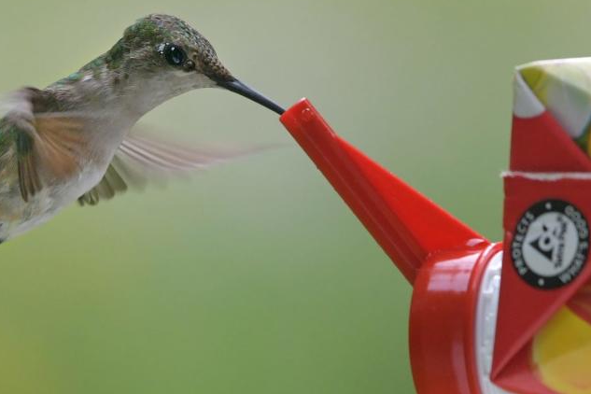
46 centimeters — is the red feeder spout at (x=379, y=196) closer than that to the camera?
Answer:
Yep.
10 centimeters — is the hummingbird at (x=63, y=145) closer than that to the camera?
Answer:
Nope.
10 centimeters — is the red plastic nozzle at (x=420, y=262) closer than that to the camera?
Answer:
Nope.
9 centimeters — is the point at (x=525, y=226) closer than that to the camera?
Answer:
Nope.
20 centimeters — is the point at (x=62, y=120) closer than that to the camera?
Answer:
Nope.
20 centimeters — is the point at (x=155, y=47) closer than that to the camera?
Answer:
Nope.
